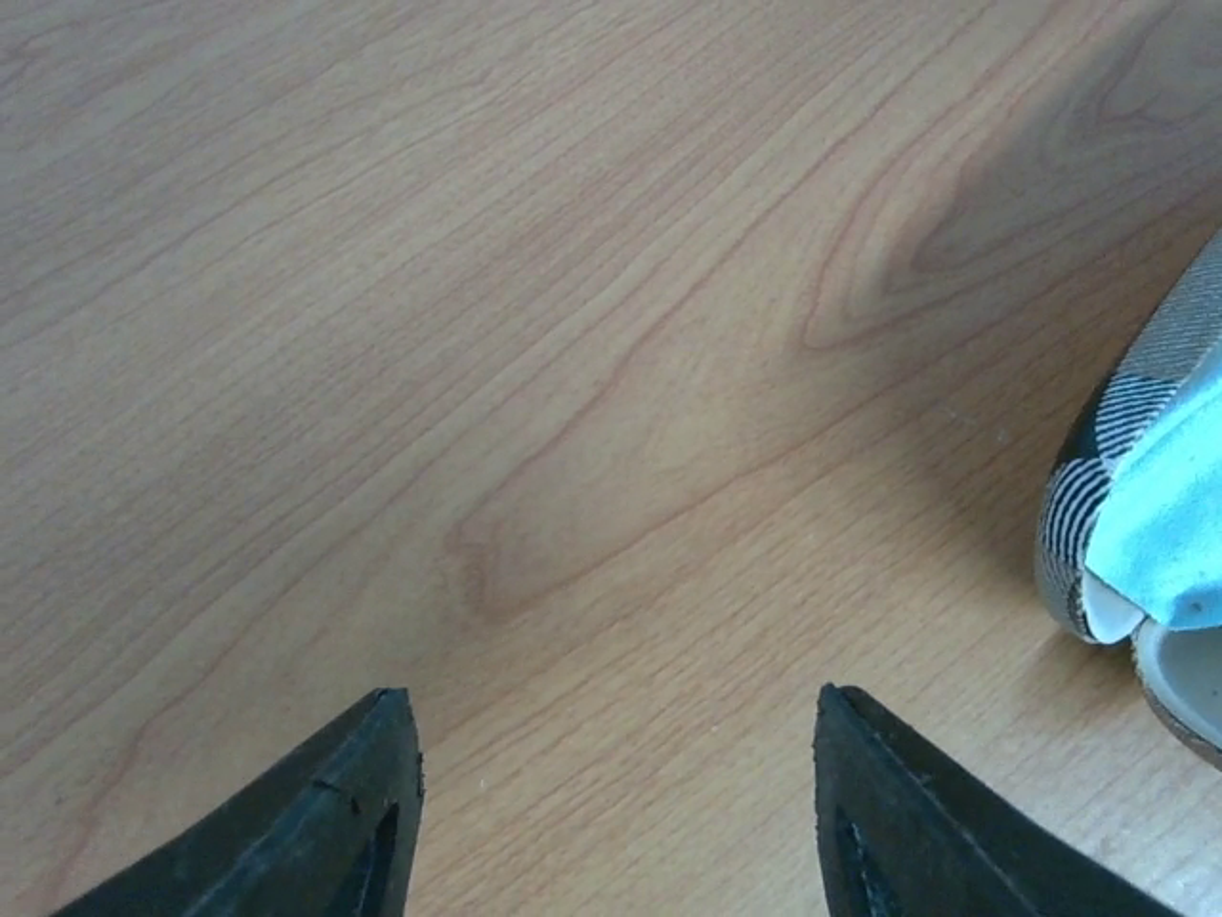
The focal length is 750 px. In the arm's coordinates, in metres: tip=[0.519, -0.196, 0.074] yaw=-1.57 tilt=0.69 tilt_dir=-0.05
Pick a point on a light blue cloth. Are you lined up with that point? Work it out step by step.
Light blue cloth: at (1156, 539)
Going straight down, the gripper lands at: (602, 707)
Gap right in the image ~ 0.111 m
Gap up in the image ~ 0.032 m
Image right, in the arm's axes = (cos(yaw), sin(yaw)) = (cos(-1.57), sin(-1.57)) = (0.001, -1.000)
Image up, in the arm's axes = (-sin(yaw), cos(yaw)) = (1.000, 0.001)
Move = gap right * image right + gap up * image up = 0.111 * (0.001, -1.000) + 0.032 * (1.000, 0.001) = (0.032, -0.111) m
Target = tip + move = (0.519, -0.196) + (0.032, -0.111) = (0.551, -0.307) m
Length of the move = sqrt(0.032**2 + (-0.111)**2) = 0.116 m
Lined up (within 0.02 m)? 0.116 >= 0.02, so no
